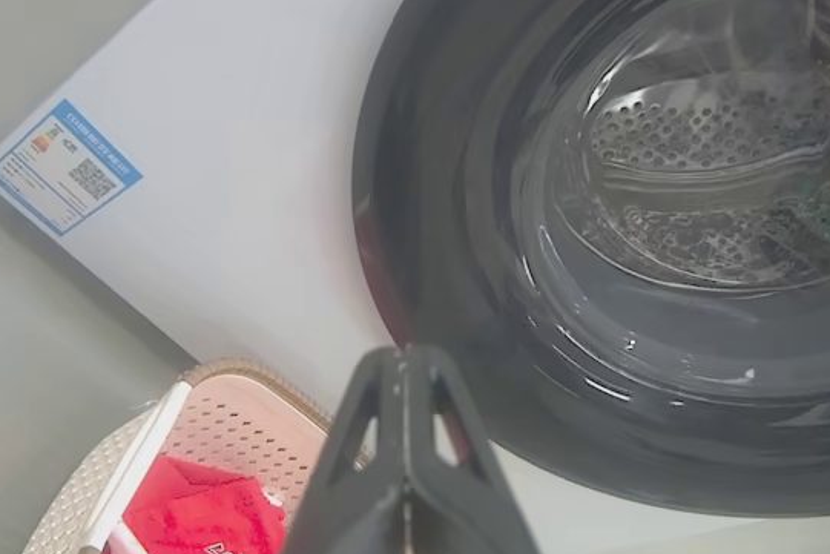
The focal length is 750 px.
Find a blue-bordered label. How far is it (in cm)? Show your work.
Location: (66, 169)
Edges: (26, 136), (97, 207)
Apparent size = √((97 − 26)² + (207 − 136)²) = 100 px
Real size ≈ 6.7 cm
Depth = focal length × real size ÷ apparent size = 750 × 6.7 ÷ 100 = 50.2 cm
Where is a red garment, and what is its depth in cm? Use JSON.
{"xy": [203, 519], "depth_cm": 55.6}
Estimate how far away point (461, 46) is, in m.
0.38
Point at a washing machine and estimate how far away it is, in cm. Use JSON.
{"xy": [755, 77], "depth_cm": 42.0}
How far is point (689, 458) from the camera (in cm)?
54.5
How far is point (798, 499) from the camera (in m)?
0.53
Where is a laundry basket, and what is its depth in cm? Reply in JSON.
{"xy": [237, 422], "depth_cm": 57.9}
